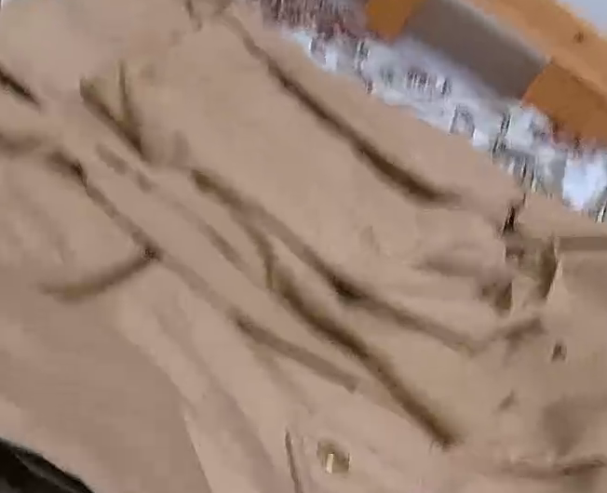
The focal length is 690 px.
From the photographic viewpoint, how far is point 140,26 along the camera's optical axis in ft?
1.69

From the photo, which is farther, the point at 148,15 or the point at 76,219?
the point at 148,15

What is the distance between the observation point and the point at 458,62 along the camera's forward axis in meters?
0.75

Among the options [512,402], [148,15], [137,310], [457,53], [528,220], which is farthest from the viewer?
[457,53]

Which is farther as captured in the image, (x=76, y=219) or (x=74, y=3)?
(x=74, y=3)

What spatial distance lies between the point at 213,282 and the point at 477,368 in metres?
0.14

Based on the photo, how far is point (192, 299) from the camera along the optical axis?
0.31 m

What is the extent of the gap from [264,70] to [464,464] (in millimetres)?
286

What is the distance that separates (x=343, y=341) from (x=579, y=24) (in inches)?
20.48

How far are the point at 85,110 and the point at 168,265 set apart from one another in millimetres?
135

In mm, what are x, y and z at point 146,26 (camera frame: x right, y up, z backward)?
(-121, 176, -519)

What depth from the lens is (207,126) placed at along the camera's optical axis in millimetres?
392

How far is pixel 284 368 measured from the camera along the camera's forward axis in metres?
0.31

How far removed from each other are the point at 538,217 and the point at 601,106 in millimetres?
305

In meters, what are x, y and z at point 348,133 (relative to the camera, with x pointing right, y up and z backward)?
(0.028, 0.074, -0.449)

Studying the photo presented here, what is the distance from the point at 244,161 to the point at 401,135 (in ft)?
0.43

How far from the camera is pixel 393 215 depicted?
41.6 centimetres

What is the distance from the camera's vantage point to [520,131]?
2.187ft

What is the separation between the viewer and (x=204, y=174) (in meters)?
0.37

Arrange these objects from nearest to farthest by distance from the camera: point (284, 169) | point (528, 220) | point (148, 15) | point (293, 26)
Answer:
point (284, 169) → point (528, 220) → point (148, 15) → point (293, 26)

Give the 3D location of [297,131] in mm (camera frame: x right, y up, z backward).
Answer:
(-4, 72, -432)

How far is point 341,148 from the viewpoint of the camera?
0.44m

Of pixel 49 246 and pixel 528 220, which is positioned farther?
pixel 528 220
